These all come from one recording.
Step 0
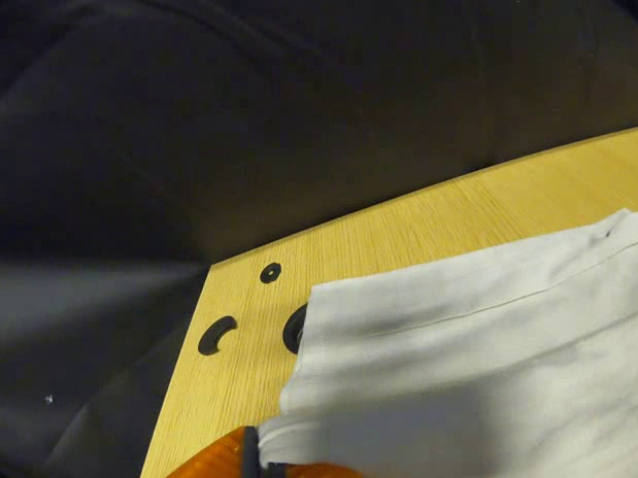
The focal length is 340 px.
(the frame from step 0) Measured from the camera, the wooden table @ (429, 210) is 294 mm away.
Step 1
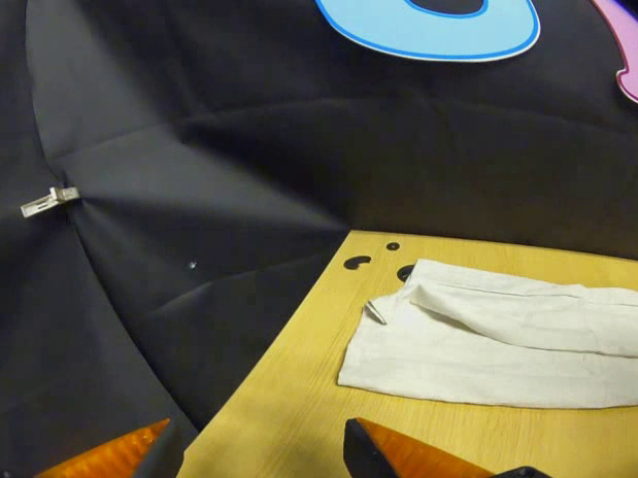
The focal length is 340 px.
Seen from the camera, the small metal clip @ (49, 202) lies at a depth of 420 mm.
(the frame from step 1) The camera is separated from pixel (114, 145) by 483 mm.
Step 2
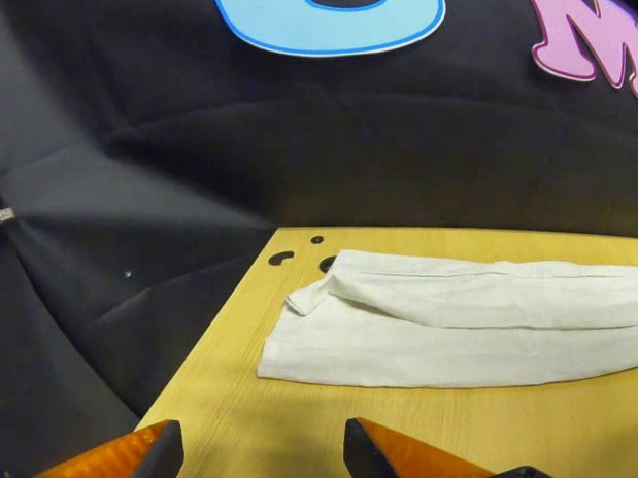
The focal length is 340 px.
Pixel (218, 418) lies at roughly 264 mm from the camera.
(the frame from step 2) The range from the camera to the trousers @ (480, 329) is 341 mm.
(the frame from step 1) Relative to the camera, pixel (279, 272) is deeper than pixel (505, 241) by 109 mm.
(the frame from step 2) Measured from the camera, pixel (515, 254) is 484 mm away.
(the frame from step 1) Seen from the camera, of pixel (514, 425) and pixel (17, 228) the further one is pixel (17, 228).
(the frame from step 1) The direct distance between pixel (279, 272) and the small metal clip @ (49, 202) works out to 465 mm.
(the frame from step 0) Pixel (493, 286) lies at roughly 199 mm from the camera.
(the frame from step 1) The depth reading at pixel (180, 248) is 583 mm.
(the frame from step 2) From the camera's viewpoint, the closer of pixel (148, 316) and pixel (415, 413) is pixel (415, 413).
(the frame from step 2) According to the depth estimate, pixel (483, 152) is 452 mm from the camera.
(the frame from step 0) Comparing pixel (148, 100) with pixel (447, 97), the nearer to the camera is pixel (148, 100).
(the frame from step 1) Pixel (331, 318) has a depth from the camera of 421 mm.
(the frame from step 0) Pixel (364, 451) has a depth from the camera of 130 mm.
